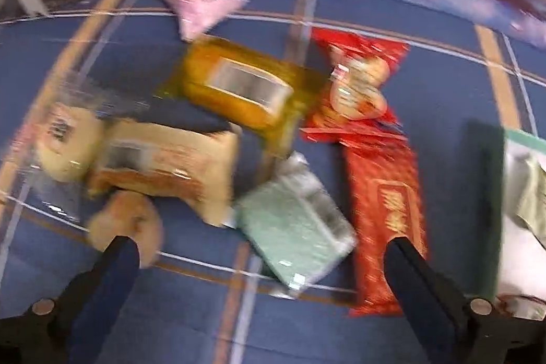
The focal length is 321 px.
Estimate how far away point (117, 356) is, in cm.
16.3
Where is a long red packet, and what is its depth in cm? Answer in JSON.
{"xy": [386, 205], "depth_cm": 18.9}
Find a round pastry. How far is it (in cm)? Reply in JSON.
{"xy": [127, 220], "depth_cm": 17.8}
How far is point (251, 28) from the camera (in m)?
0.285
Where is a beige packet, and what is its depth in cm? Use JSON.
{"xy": [167, 169], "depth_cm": 17.7}
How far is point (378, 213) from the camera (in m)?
0.185
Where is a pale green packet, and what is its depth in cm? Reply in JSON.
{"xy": [294, 237], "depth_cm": 17.2}
